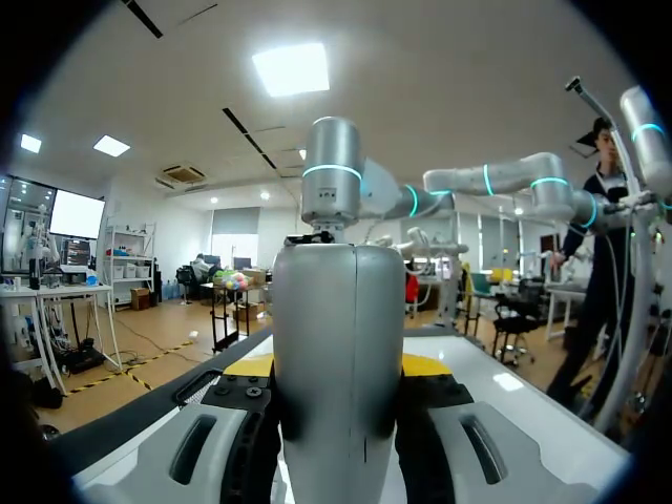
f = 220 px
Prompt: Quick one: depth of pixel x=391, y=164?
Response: 3.30 m

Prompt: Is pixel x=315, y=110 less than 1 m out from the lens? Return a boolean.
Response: false

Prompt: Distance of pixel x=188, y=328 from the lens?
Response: 2.54 m

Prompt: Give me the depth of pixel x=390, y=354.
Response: 0.08 m

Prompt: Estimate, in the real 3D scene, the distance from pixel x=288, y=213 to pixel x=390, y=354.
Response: 5.18 m

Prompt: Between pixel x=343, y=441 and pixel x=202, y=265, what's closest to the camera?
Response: pixel x=343, y=441

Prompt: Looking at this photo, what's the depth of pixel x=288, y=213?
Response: 4.99 m

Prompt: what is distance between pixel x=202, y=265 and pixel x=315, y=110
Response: 4.06 m

